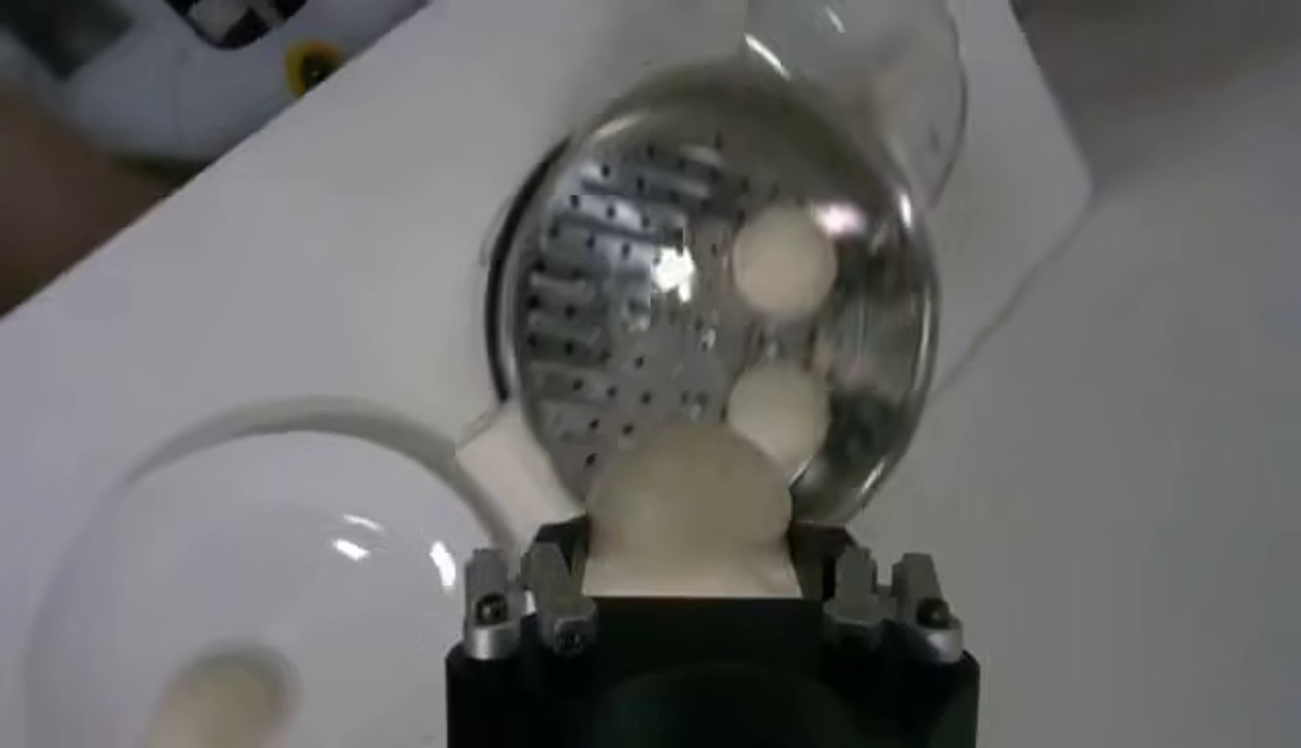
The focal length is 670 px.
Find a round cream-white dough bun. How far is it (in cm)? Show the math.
Location: (783, 251)
Endpoints: (748, 223), (819, 308)
Span in pixels = sqrt((819 - 748)^2 + (308 - 223)^2) = 111 px
Actual span ≈ 8.1 cm
Distance = focal length * actual span / span in pixels = 670 * 8.1 / 111 = 48.9 cm
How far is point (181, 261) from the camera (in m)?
0.461
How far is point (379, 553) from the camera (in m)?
0.522
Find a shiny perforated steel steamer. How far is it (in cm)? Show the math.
Location: (625, 334)
Endpoints: (497, 264), (936, 309)
Span in pixels = sqrt((936 - 497)^2 + (309 - 264)^2) = 441 px
Actual span ≈ 29.2 cm
Distance = focal length * actual span / span in pixels = 670 * 29.2 / 441 = 44.4 cm
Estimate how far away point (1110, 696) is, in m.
0.529
